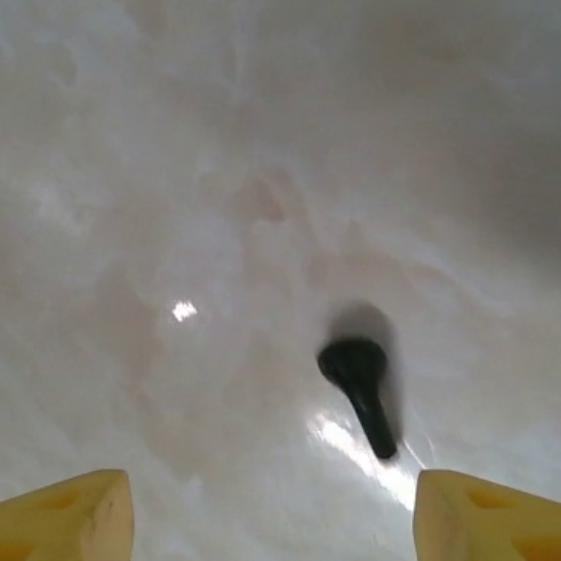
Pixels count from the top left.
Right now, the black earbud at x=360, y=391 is 0.051 m from the gripper tips.
